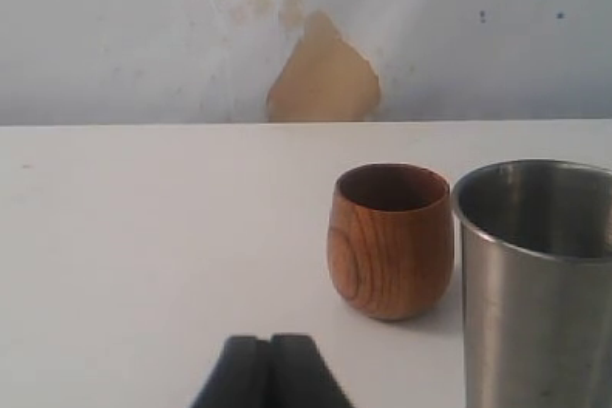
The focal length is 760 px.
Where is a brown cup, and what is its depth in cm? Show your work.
Pixel: (390, 235)
Opposite edges: (391, 164), (391, 320)
Apparent size = 320 - 164 = 156 px
Physical size ~ 9.1 cm
Depth = focal length * physical size / apparent size = 760 * 9.1 / 156 = 44.3 cm
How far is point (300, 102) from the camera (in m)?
0.747
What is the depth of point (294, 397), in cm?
9.4
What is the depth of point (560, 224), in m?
0.356
